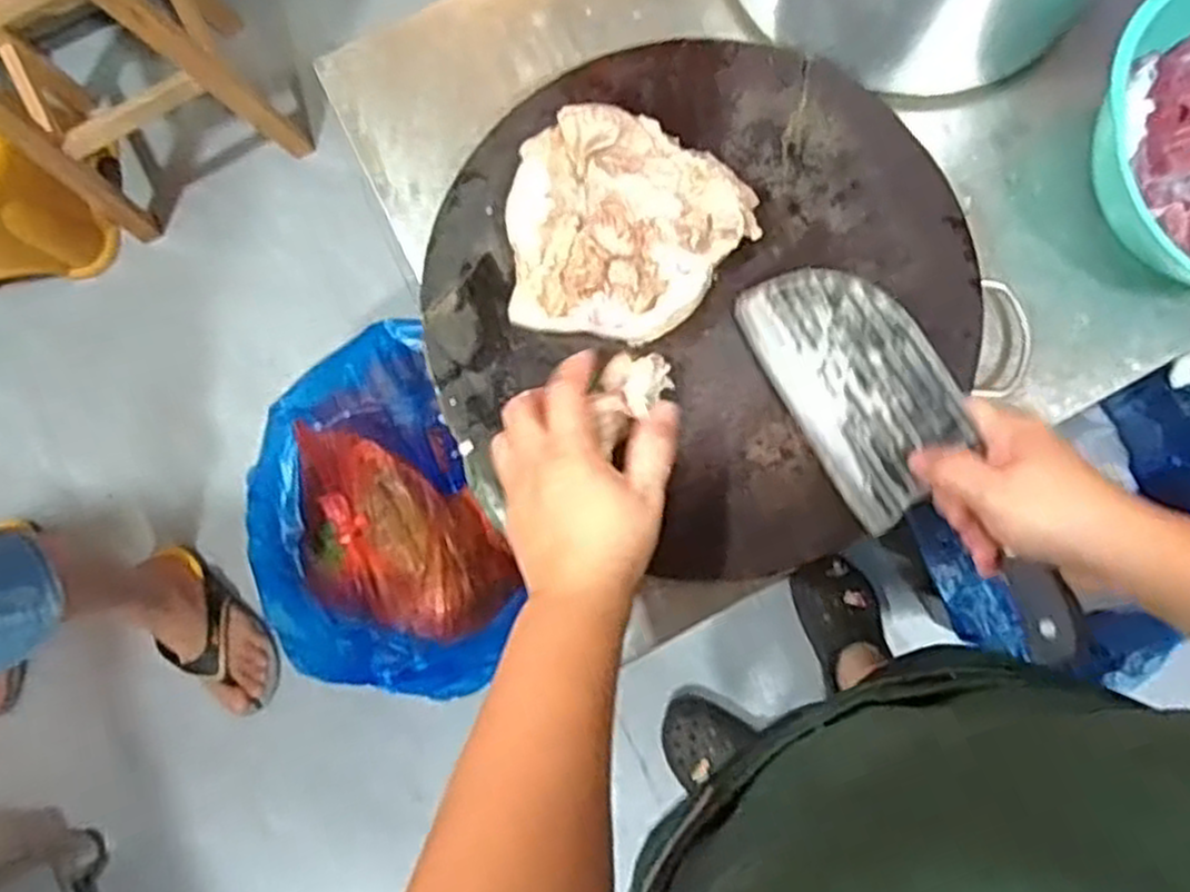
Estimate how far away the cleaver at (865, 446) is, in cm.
48.4
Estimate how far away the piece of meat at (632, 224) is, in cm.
52.7
